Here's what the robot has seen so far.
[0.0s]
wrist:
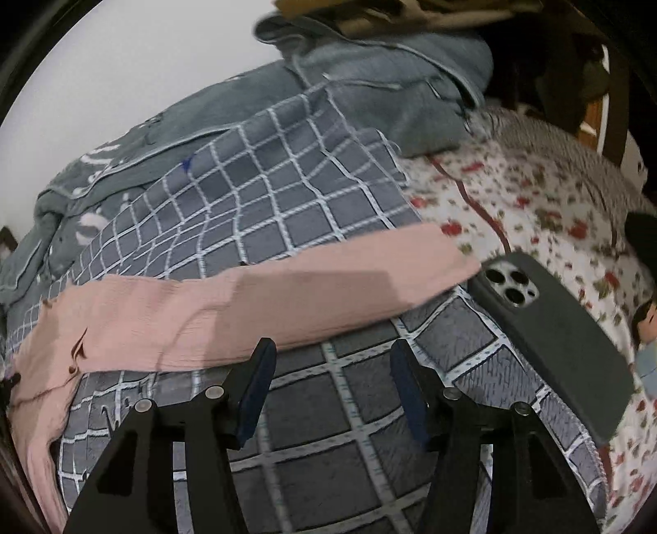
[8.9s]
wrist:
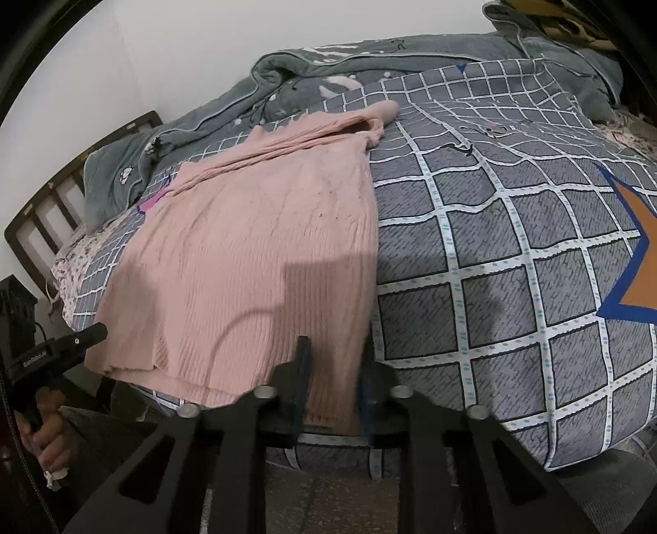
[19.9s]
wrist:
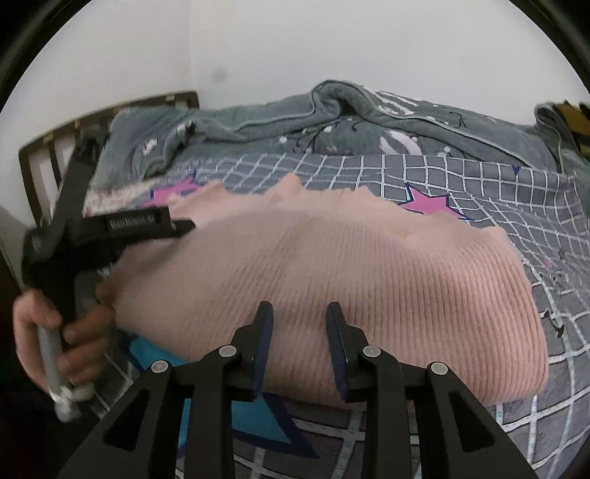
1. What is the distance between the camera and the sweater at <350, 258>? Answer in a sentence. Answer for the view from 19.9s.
The sweater at <350, 258> sits about 5.8 inches away.
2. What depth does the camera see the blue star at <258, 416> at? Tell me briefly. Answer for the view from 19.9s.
Around 3.7 inches.
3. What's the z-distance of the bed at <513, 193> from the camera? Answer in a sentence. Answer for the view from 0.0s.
I'd say 8.6 inches.
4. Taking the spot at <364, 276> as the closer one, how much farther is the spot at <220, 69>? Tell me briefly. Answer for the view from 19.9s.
Close to 26.8 inches.
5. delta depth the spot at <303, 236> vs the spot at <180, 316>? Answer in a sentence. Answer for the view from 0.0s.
It's 2.0 inches deeper.
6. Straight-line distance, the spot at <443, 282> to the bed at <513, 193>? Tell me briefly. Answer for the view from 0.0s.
Best guess: 7.1 inches.
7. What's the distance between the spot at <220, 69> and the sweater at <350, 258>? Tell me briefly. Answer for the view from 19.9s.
About 47.6 inches apart.
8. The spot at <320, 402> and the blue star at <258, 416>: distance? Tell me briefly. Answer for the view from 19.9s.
Somewhere around 1.3 inches.
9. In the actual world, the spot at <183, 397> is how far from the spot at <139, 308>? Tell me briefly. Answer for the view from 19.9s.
Just about 4.0 inches.
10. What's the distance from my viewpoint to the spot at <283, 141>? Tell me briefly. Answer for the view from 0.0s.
Roughly 10.9 inches from the viewpoint.
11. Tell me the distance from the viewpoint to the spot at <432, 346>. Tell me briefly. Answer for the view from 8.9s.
Estimated at 4.1 inches.
